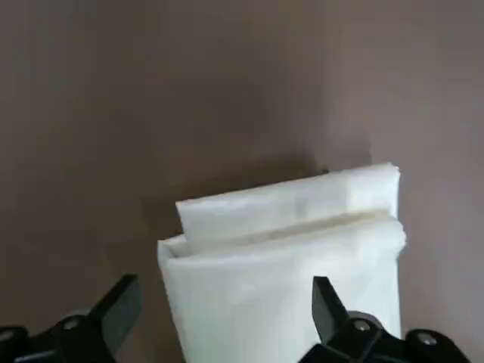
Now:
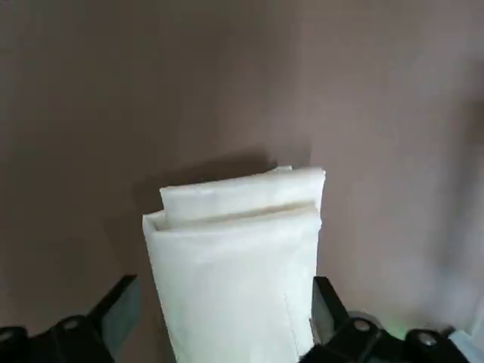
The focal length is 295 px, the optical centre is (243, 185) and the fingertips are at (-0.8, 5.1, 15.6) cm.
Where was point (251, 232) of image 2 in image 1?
[304, 255]
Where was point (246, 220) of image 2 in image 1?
[296, 238]
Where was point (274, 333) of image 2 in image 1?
out of view
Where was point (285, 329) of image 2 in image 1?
out of view
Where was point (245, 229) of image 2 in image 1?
[295, 251]
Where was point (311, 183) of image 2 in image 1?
[380, 184]
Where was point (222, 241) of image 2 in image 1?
[265, 269]
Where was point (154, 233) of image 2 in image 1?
[172, 261]
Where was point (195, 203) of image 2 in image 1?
[225, 219]
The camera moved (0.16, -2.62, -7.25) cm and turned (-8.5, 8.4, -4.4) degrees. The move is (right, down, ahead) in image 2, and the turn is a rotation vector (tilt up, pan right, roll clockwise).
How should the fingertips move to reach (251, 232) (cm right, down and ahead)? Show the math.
Same point in image 1: (304, 255)
Lens distortion: small
Corrected for the turn = (304, 255) rotated by (8.5, -8.4, 4.4) degrees = (255, 212)
Disparity in y = 212 - 232 = -20 px
Pixels from centre = 212 - 185 = 27 px
Depth = (focal length × move down - pixels from centre × move ahead) / disparity = (295 × (-2.62) - 27 × (-7.25)) / (-20) = (-772.9 - (-195.75)) / (-20) = -577.15 / (-20) = 28.9 cm
Right of the camera = (x - centre x) × depth / focal length = (251 - 243) × 28.9 / 295 = 0.8 cm
Down from the camera = (y - centre y) × depth / focal length = (232 - 185) × 28.9 / 295 = 4.6 cm
Offset = (right, down, depth) - fingertips = (0.8, 4.6, 28.9) - (-0.8, 5.1, 15.6) = (1.6, -0.5, 13.3) cm
Would the fingertips close on that exact spot? no
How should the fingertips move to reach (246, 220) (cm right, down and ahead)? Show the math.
Same point in image 1: (296, 238)
Lens distortion: small
Corrected for the turn = (296, 238) rotated by (8.5, -8.4, 4.4) degrees = (249, 195)
Disparity in y = 195 - 220 = -25 px
Pixels from centre = 195 - 185 = 10 px
Depth = (focal length × move down - pixels from centre × move ahead) / disparity = (295 × (-2.62) - 10 × (-7.25)) / (-25) = (-772.9 - (-72.5)) / (-25) = -700.4 / (-25) = 28.0 cm
Right of the camera = (x - centre x) × depth / focal length = (246 - 243) × 28.0 / 295 = 0.3 cm
Down from the camera = (y - centre y) × depth / focal length = (220 - 185) × 28.0 / 295 = 3.3 cm
Offset = (right, down, depth) - fingertips = (0.3, 3.3, 28.0) - (-0.8, 5.1, 15.6) = (1.1, -1.8, 12.4) cm
Would the fingertips close on that exact spot? no
